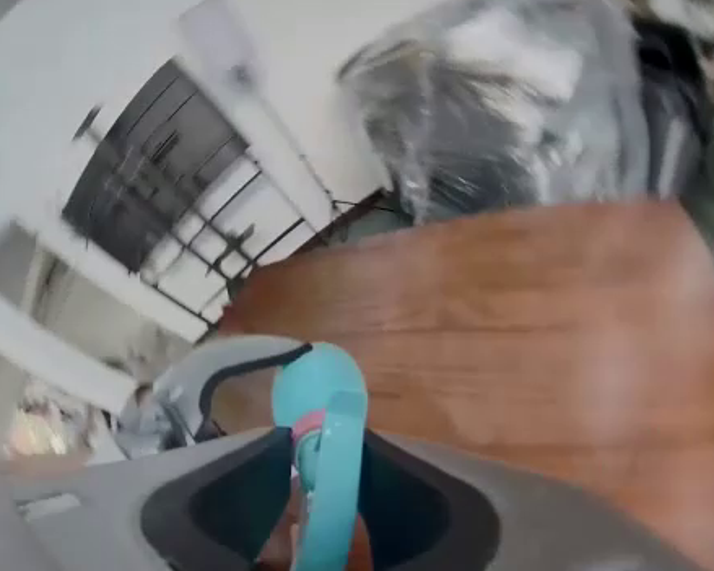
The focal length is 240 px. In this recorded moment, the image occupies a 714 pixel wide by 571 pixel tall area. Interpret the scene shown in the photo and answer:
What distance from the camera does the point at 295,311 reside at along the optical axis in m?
0.486

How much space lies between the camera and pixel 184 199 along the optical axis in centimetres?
112.8

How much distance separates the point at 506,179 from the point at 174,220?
5.121 feet

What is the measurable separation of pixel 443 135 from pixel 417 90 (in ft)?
0.478

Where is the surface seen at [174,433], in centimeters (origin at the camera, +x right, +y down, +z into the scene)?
(-10.9, 8.9, 10.9)

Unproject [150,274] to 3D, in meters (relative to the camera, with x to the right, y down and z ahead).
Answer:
(-1.466, -0.108, 1.404)

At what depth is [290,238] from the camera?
1703mm

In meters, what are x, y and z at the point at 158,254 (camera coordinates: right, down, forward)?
(-1.342, -0.237, 1.363)

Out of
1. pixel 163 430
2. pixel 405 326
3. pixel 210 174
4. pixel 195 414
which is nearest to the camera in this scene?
pixel 163 430

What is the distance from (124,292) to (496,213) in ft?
8.234

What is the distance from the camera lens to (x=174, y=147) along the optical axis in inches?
40.27

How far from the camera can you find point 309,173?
4.925 ft

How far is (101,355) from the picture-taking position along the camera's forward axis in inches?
108.36

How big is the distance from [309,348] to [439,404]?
0.167m

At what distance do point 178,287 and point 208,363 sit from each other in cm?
190.4

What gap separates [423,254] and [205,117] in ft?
4.511

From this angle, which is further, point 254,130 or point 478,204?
point 254,130

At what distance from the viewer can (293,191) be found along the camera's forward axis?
152.9 cm

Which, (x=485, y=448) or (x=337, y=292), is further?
(x=337, y=292)

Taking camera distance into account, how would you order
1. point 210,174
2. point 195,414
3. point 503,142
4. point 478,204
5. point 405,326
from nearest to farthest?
point 195,414, point 405,326, point 503,142, point 478,204, point 210,174

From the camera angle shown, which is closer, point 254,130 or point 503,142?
point 503,142

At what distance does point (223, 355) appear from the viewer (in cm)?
14.8

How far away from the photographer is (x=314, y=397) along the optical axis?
0.145 metres
